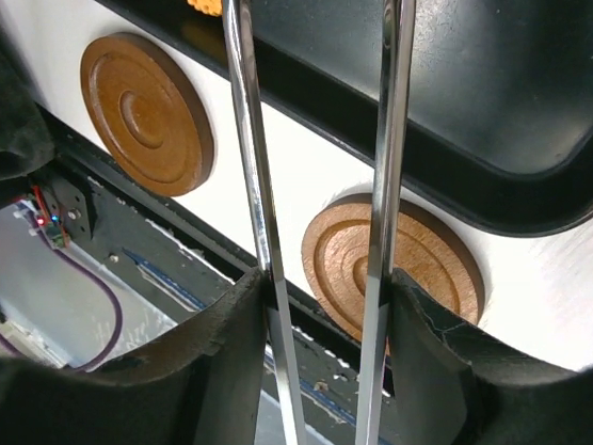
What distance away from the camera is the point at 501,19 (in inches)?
6.38

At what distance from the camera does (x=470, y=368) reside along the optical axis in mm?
66

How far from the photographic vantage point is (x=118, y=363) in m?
0.076

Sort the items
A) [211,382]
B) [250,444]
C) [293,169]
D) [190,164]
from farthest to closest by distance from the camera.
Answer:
[190,164], [293,169], [250,444], [211,382]

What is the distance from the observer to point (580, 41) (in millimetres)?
151

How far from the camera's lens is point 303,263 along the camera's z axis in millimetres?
288

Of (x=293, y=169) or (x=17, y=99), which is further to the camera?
(x=17, y=99)

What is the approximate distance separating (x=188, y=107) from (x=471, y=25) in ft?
0.548

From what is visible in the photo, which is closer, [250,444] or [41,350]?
[250,444]

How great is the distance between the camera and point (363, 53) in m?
0.201

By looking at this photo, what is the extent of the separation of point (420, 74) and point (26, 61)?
1.058ft

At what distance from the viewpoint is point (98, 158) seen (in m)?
0.400

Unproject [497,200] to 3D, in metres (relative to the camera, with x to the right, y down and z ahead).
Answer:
(0.084, -0.009, 0.186)

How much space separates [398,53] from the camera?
0.107 meters

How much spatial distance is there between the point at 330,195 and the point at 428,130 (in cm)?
7.4

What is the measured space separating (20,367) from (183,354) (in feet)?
0.149

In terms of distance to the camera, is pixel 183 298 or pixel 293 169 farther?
pixel 183 298

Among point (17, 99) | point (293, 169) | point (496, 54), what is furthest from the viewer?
point (17, 99)

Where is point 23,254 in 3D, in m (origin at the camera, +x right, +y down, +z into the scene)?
(-0.348, 0.041, 0.615)

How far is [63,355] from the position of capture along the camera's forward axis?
0.796m

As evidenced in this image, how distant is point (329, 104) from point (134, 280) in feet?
1.041

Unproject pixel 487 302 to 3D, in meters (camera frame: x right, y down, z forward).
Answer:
(0.100, 0.042, 0.233)

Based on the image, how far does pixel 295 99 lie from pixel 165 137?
12.5 cm
